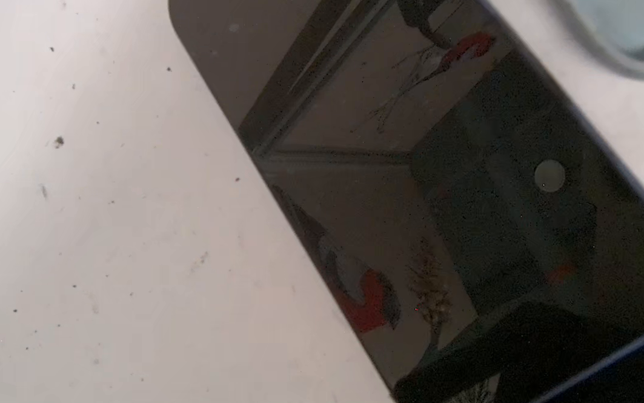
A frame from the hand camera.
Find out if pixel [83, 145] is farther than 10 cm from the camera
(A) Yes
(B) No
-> A
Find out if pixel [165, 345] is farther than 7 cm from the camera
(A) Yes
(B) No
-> A
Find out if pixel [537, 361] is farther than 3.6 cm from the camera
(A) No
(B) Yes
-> B
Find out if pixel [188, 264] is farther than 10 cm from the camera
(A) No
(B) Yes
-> B
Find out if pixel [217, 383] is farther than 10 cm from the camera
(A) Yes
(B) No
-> A
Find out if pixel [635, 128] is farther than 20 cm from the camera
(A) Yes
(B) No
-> B
